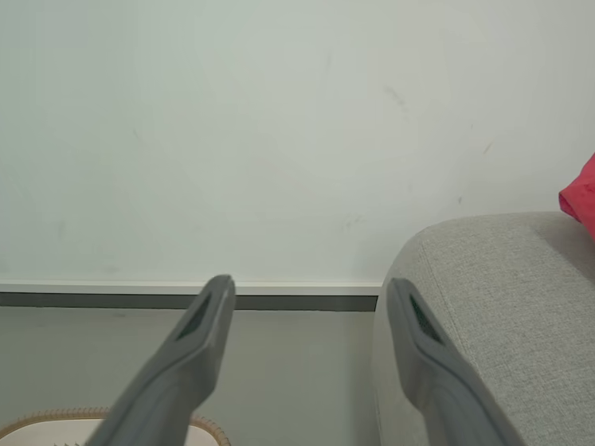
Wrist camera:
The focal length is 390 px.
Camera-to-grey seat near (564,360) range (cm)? 24.1 centimetres
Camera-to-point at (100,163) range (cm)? 71.9 centimetres
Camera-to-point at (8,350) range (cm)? 76.1 centimetres
